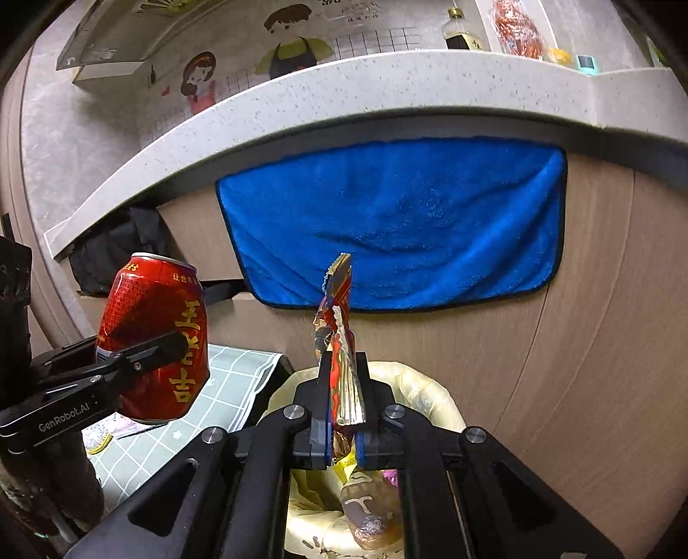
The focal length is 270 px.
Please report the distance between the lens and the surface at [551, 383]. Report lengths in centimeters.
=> ~26.8 centimetres
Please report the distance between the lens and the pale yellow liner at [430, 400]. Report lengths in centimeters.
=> ~26.4 centimetres
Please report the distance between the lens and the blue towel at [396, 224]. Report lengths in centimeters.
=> ~23.3 centimetres
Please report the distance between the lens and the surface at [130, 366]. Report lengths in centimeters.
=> ~10.8 centimetres
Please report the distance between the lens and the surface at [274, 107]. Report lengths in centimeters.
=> ~18.7 centimetres
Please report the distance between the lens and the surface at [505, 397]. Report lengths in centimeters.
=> ~32.5 centimetres
